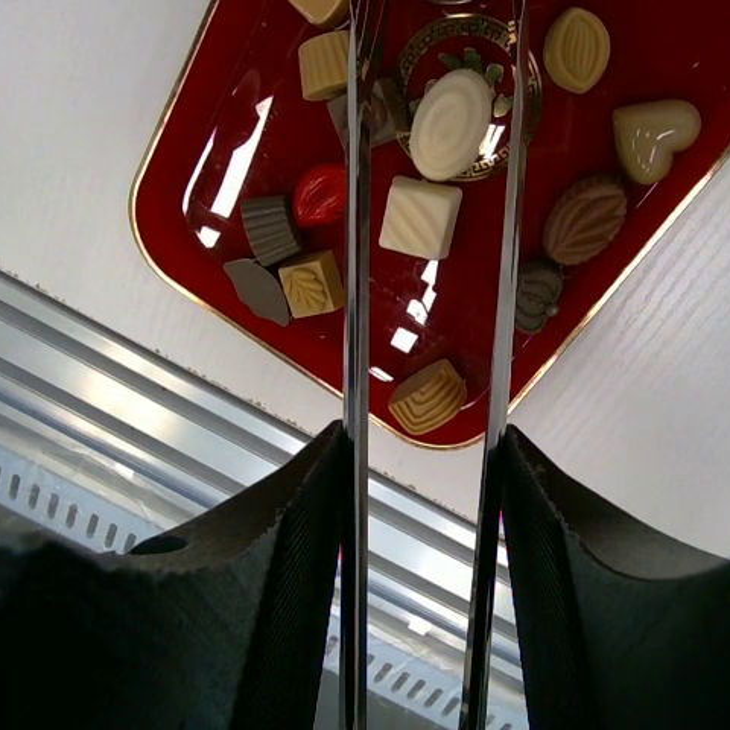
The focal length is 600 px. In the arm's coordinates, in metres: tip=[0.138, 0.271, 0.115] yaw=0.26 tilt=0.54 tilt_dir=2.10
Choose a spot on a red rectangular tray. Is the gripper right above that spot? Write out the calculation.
Red rectangular tray: at (721, 61)
Spot straight below the gripper: (466, 323)
Offset right in the picture: about 0.082 m
Offset up in the picture: about 0.096 m
Picture right, in the arm's axes = (cos(yaw), sin(yaw)) = (cos(0.26), sin(0.26)) = (0.966, 0.257)
Picture up, in the arm's axes = (-sin(yaw), cos(yaw)) = (-0.257, 0.966)
Move = offset right * picture right + offset up * picture up = 0.082 * (0.966, 0.257) + 0.096 * (-0.257, 0.966) = (0.055, 0.114) m
Target = tip + move = (0.138, 0.271) + (0.055, 0.114) = (0.193, 0.385) m
Distance to move = sqrt(0.055^2 + 0.114^2) = 0.127 m
Lined up (within 0.02 m)? 0.127 >= 0.02, so no
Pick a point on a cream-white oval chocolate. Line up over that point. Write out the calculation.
Cream-white oval chocolate: at (452, 122)
Spot straight below the gripper: (466, 323)
Offset right in the picture: about -0.006 m
Offset up in the picture: about 0.076 m
Picture right, in the arm's axes = (cos(yaw), sin(yaw)) = (cos(0.26), sin(0.26)) = (0.966, 0.257)
Picture up, in the arm's axes = (-sin(yaw), cos(yaw)) = (-0.257, 0.966)
Move = offset right * picture right + offset up * picture up = -0.006 * (0.966, 0.257) + 0.076 * (-0.257, 0.966) = (-0.025, 0.072) m
Target = tip + move = (0.138, 0.271) + (-0.025, 0.072) = (0.113, 0.343) m
Distance to move = sqrt((-0.025)^2 + 0.072^2) = 0.076 m
Lined up already (within 0.02 m)? 0.076 >= 0.02, so no
